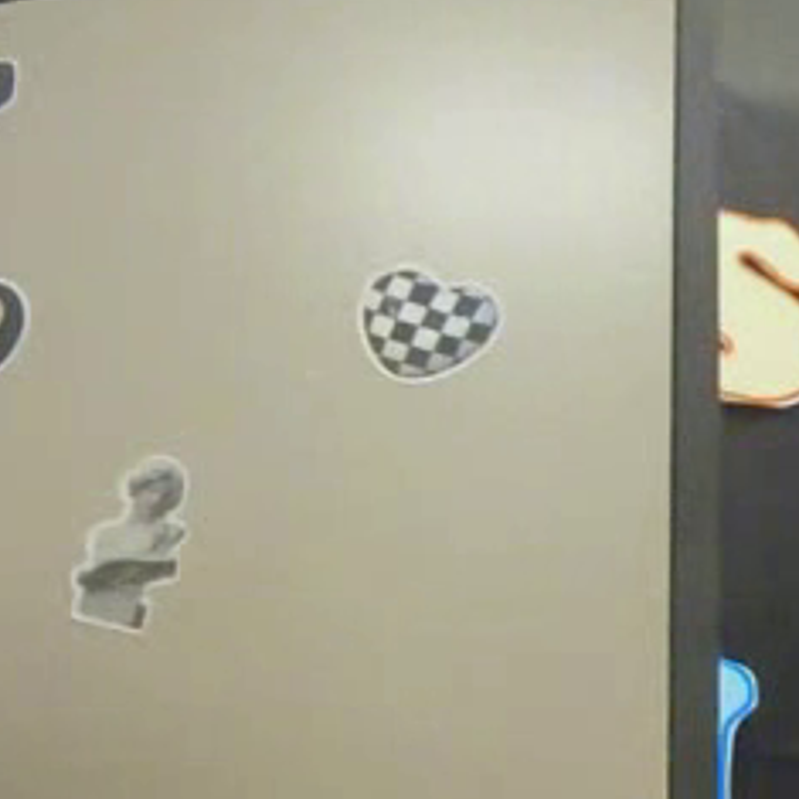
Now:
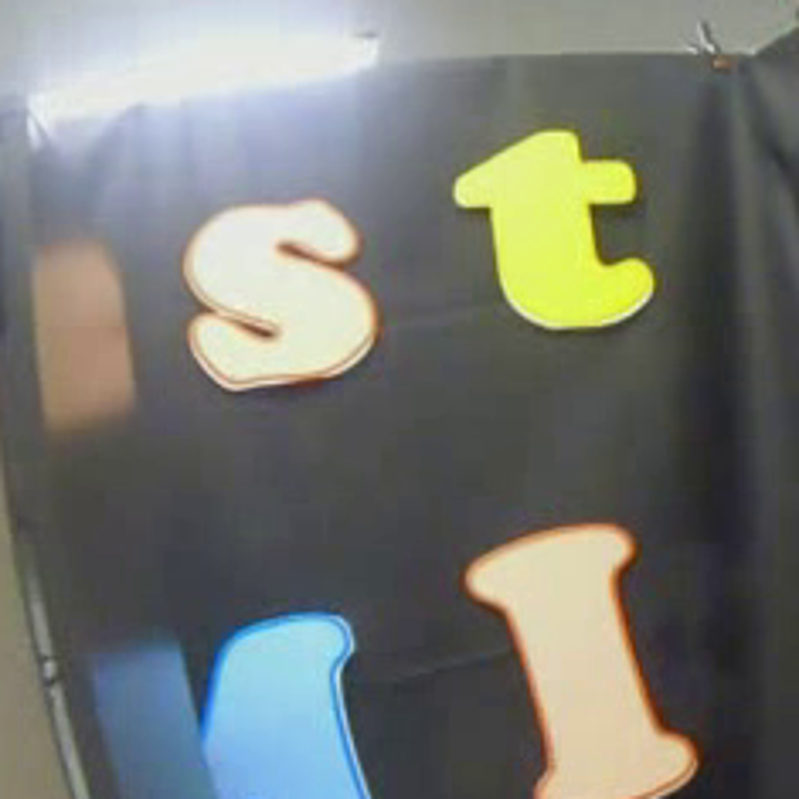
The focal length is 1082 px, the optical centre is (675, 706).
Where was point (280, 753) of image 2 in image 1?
hidden
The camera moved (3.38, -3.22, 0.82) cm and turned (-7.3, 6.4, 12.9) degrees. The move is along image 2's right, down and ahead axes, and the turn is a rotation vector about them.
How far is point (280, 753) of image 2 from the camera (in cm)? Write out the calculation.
In image 1: hidden, so can't triangulate
Depth ~ 96.4 cm
